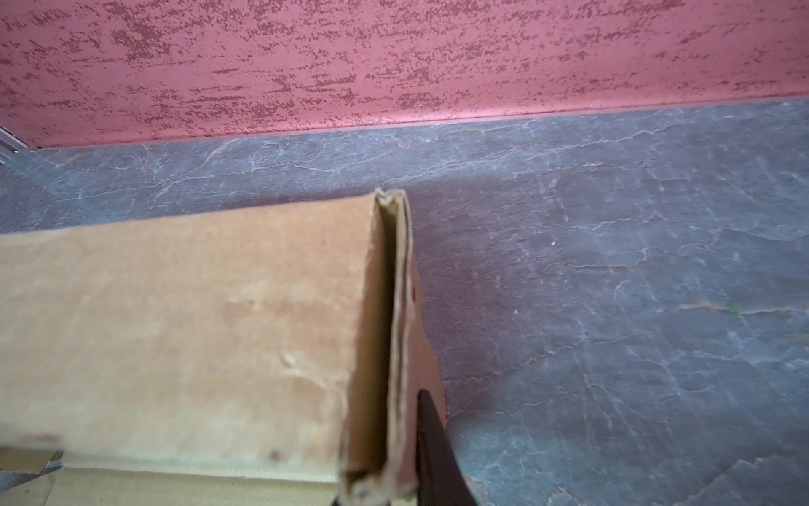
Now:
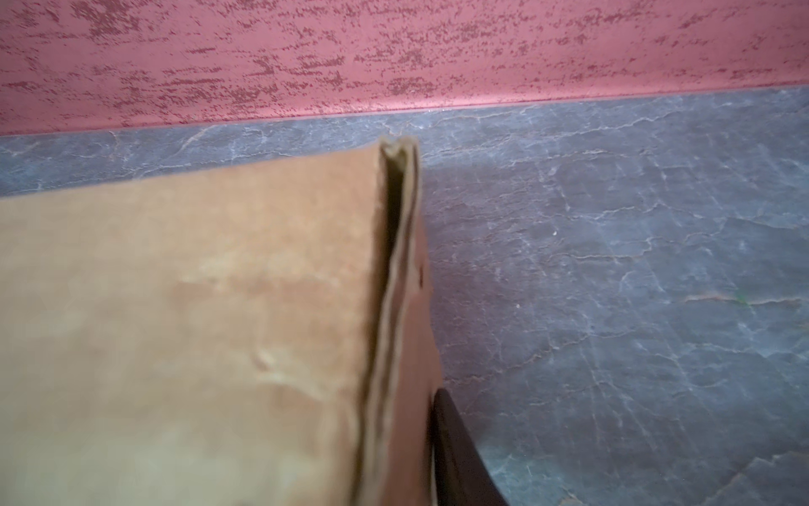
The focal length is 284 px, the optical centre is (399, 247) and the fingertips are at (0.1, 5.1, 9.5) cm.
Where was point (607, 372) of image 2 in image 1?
[599, 375]
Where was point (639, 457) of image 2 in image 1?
[626, 456]
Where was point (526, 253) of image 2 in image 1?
[525, 262]
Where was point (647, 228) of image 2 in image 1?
[643, 239]
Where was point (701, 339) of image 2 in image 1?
[691, 346]
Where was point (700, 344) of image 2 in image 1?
[690, 351]
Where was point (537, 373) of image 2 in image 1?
[532, 375]
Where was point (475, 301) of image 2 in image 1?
[476, 307]
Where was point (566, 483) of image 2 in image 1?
[557, 478]
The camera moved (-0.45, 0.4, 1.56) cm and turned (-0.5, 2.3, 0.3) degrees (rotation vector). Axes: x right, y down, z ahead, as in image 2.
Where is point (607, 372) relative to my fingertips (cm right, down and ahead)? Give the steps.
In image 1: (599, 375)
Lens distortion: small
With the camera's turn undone = (599, 375) rotated by (0.5, -2.3, -0.3) degrees = (582, 368)
Shift in x = 582 - 607 = -25 px
Pixels from centre = 582 - 399 = 183 px
Depth = (focal length × move right - pixels from centre × move ahead) / shift = (284 × (-0.45) - 183 × 1.56) / (-25) = (-127.8 - 285.48) / (-25) = -413.28 / (-25) = 16.5 cm
Right of the camera ≈ 12.2 cm
Down from the camera ≈ 6.8 cm
From the fingertips = (right, down, depth) - fingertips = (12.2, 6.8, 16.5) - (0.1, 5.1, 9.5) = (12.1, 1.7, 7.0) cm
Is that point where the fingertips would close? no
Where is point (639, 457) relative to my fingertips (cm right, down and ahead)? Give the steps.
In image 1: (626, 456)
Lens distortion: small
With the camera's turn undone = (626, 456) rotated by (0.5, -2.3, -0.3) degrees = (608, 445)
Shift in x = 608 - 639 = -31 px
Pixels from centre = 608 - 399 = 209 px
Depth = (focal length × move right - pixels from centre × move ahead) / shift = (284 × (-0.45) - 209 × 1.56) / (-31) = (-127.8 - 326.04) / (-31) = -453.84 / (-31) = 14.6 cm
Right of the camera ≈ 12.4 cm
Down from the camera ≈ 10.1 cm
From the fingertips = (right, down, depth) - fingertips = (12.4, 10.1, 14.6) - (0.1, 5.1, 9.5) = (12.3, 5.0, 5.1) cm
Is that point where the fingertips would close? no
